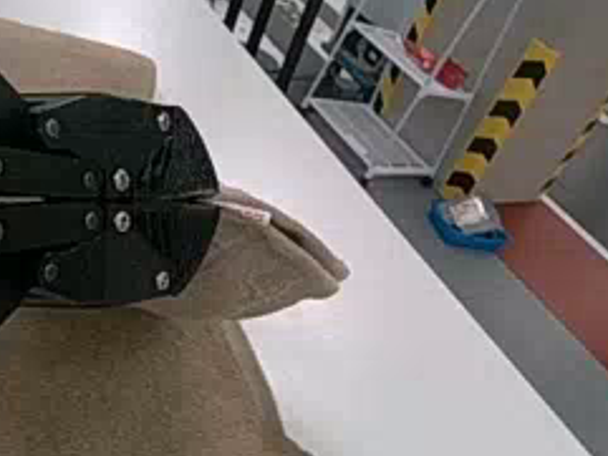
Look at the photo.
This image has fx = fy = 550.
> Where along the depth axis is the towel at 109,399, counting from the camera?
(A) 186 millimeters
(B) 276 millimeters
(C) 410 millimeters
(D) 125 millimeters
(B) 276 millimeters
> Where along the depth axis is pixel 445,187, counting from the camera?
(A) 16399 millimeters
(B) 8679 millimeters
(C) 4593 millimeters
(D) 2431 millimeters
(D) 2431 millimeters
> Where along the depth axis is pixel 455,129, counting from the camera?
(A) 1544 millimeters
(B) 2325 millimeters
(B) 2325 millimeters
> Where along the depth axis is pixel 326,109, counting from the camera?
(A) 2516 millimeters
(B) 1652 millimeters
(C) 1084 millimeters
(A) 2516 millimeters
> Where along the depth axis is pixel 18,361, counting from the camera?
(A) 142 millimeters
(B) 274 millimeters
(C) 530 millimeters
(B) 274 millimeters
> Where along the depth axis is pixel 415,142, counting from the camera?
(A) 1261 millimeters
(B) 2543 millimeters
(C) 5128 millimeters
(B) 2543 millimeters
